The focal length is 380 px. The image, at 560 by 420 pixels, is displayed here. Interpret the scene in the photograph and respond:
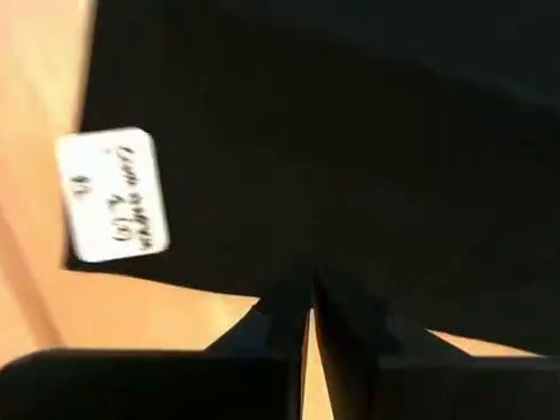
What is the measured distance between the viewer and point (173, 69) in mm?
145

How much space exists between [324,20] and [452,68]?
2.04 inches

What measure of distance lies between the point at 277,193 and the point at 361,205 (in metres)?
0.03

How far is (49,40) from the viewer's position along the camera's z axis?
144 mm

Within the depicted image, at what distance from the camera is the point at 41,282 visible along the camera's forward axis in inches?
6.30

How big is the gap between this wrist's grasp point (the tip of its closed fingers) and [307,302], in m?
0.03

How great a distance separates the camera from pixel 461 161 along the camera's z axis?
5.89 inches

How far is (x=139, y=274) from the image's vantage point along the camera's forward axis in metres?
0.16

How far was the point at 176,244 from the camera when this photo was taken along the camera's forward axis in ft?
0.51

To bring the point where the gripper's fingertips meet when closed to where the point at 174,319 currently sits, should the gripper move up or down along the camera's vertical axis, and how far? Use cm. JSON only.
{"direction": "down", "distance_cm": 2.7}

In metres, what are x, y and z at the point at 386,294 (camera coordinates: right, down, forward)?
(0.045, 0.036, 0.159)

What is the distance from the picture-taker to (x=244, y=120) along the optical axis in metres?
0.15

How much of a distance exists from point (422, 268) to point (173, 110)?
0.393 feet

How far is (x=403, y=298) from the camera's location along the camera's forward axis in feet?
0.52

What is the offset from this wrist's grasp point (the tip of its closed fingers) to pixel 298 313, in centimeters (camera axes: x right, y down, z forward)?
(-0.6, -0.1, -3.8)

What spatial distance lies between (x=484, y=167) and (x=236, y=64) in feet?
0.35

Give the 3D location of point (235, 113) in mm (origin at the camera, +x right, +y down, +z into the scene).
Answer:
(-17, -37, 146)

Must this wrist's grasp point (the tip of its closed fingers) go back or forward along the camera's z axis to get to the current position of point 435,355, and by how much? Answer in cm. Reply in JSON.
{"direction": "back", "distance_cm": 5.4}

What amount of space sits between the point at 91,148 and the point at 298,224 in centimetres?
8.8

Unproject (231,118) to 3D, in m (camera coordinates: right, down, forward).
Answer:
(-0.019, -0.035, 0.146)

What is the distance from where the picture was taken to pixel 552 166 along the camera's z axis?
15.0cm
